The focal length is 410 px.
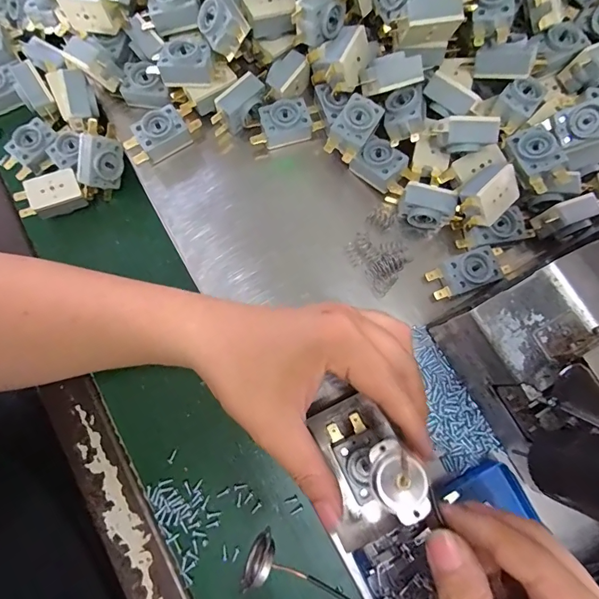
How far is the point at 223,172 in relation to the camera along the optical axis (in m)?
0.32

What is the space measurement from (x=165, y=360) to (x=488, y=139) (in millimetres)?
260

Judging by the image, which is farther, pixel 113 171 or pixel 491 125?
pixel 113 171

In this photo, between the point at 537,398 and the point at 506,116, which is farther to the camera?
the point at 506,116

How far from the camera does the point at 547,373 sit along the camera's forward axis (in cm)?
20.9

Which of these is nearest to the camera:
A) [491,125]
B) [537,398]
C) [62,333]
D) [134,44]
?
[537,398]

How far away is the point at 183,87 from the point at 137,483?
0.953 feet

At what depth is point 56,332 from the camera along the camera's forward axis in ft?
0.82

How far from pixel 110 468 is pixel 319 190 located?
0.840ft

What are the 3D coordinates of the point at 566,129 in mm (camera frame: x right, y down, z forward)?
(189, -120, 288)

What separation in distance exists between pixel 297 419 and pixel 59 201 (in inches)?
9.93

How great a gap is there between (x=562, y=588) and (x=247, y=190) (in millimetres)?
289

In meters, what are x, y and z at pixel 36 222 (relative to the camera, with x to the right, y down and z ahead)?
(-0.208, -0.061, 0.323)

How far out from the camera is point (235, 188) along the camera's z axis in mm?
315

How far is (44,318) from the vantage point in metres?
0.24

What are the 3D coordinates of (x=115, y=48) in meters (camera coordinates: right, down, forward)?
(-0.144, -0.196, 0.318)

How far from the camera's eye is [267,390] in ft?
0.70

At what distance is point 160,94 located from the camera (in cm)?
31.2

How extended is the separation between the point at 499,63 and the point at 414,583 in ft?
1.16

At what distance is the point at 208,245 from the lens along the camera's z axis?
30.3 cm

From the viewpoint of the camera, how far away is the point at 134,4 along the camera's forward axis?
0.32 m

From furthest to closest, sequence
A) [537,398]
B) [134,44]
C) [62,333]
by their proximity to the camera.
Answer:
[134,44] → [62,333] → [537,398]

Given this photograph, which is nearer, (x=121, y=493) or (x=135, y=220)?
(x=121, y=493)
